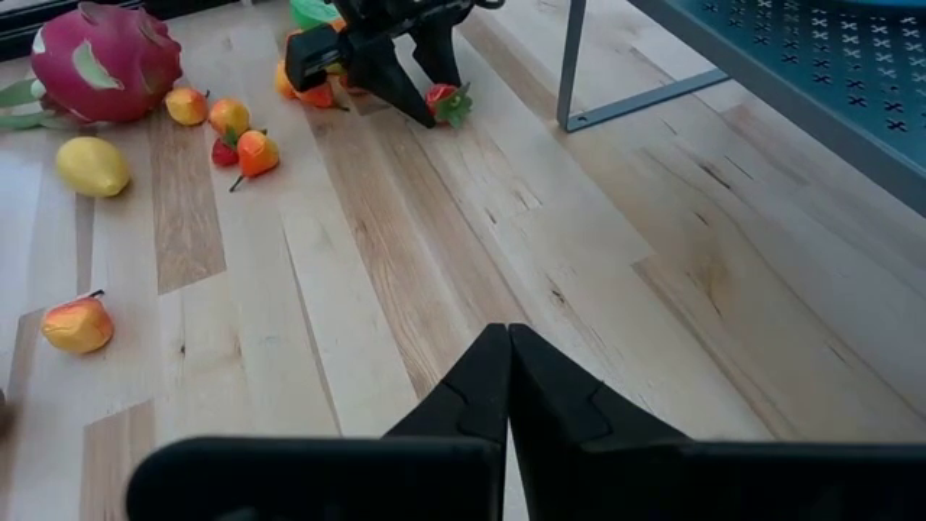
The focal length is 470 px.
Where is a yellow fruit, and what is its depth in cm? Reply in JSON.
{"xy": [91, 164], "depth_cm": 34.6}
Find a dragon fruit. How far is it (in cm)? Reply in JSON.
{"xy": [107, 71], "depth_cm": 37.1}
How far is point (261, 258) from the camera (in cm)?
32.4
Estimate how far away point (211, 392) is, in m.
0.268
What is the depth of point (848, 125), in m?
0.167
